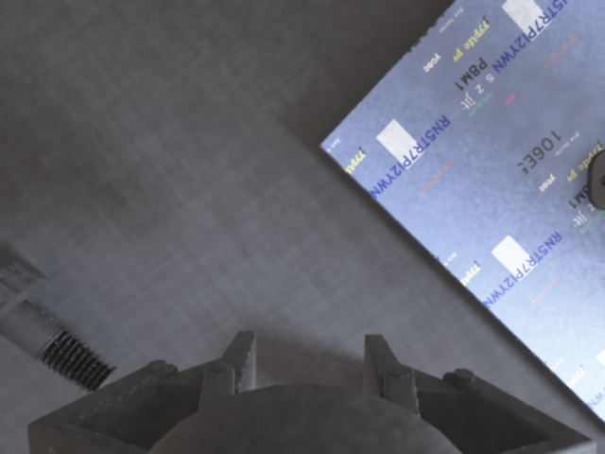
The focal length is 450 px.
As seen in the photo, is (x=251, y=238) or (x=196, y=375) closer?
(x=196, y=375)

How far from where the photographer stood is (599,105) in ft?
0.567

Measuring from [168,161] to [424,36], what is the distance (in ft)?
0.372

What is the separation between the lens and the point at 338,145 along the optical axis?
0.174 meters

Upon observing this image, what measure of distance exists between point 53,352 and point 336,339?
0.380ft

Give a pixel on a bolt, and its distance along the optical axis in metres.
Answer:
(44, 329), 0.174 metres

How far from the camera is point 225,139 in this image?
0.187m

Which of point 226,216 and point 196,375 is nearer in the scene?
point 196,375

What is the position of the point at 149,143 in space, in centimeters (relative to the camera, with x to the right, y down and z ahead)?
(-6.4, -3.5, 18.6)

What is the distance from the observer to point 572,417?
20.9cm

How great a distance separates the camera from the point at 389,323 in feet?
0.657

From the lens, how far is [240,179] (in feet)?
0.621

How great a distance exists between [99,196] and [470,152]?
0.504ft

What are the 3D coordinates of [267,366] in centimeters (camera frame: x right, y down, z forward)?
(-1.6, 6.3, 20.3)

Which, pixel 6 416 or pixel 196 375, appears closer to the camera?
pixel 196 375

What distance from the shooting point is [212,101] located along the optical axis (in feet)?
0.604

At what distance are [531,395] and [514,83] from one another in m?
0.140

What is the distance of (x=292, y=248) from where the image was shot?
19.4cm
